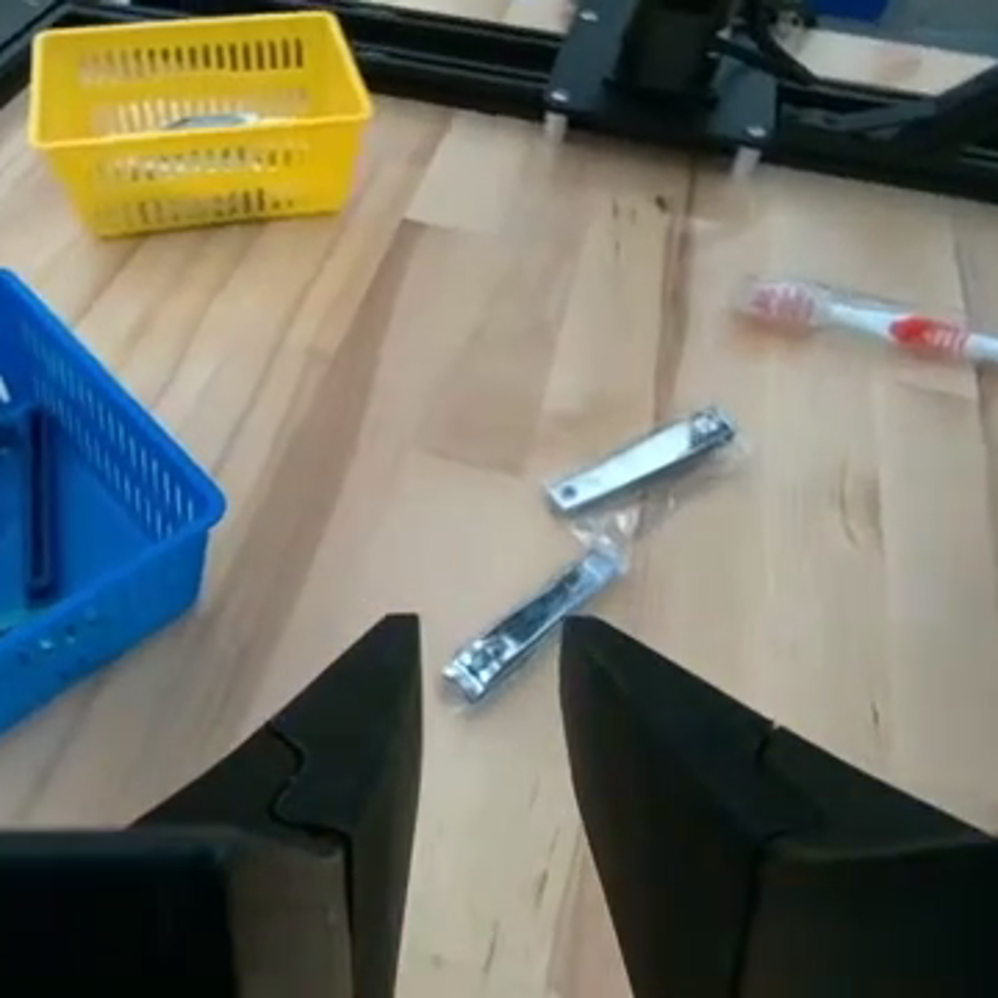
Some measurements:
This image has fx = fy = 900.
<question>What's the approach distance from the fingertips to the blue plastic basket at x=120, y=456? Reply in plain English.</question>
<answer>20.4 centimeters along the approach axis.</answer>
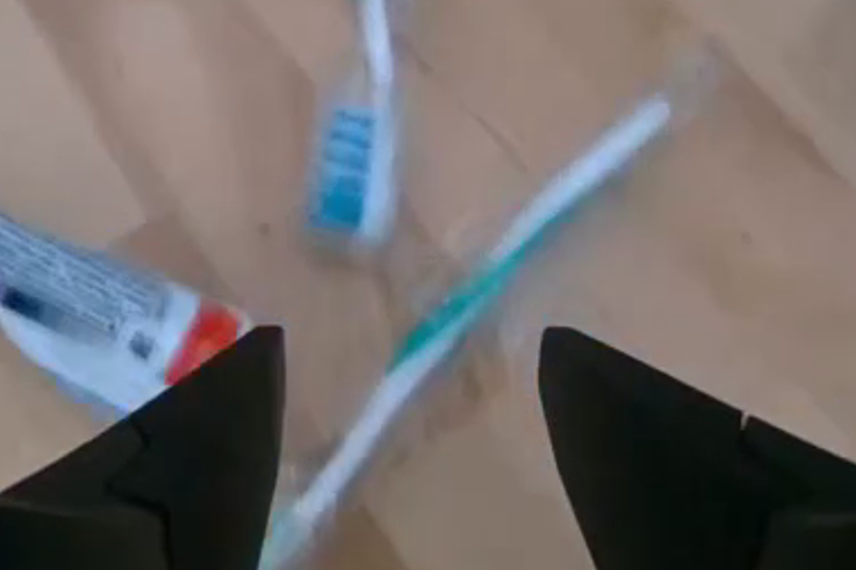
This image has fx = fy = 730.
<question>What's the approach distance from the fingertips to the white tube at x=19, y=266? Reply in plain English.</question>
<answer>4.2 centimeters along the approach axis.</answer>
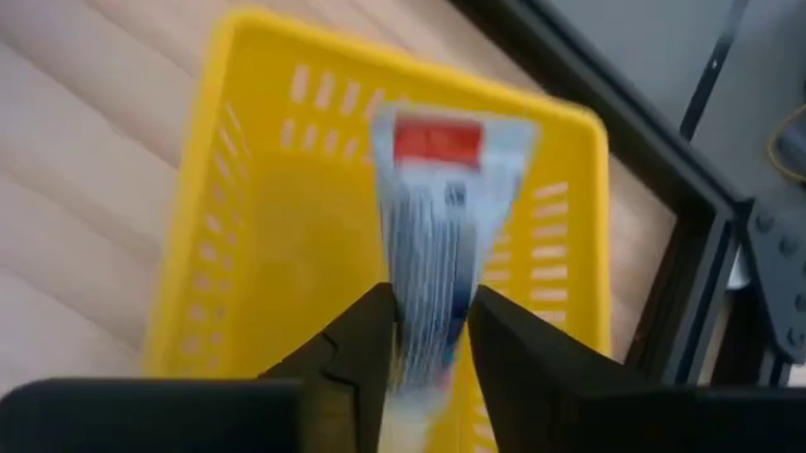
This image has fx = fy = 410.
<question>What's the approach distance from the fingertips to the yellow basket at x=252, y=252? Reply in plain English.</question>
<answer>2.7 centimeters along the approach axis.</answer>
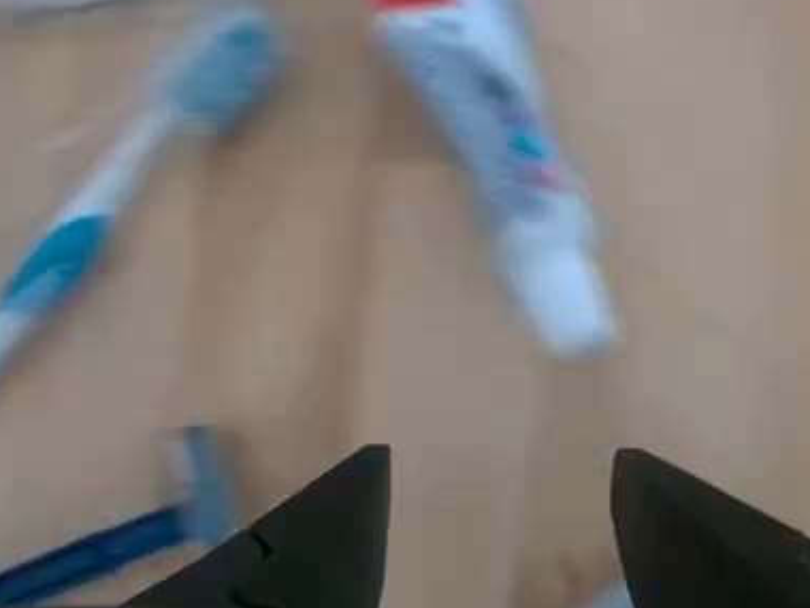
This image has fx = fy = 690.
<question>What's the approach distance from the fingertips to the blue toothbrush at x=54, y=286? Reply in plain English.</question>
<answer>8.0 centimeters along the approach axis.</answer>
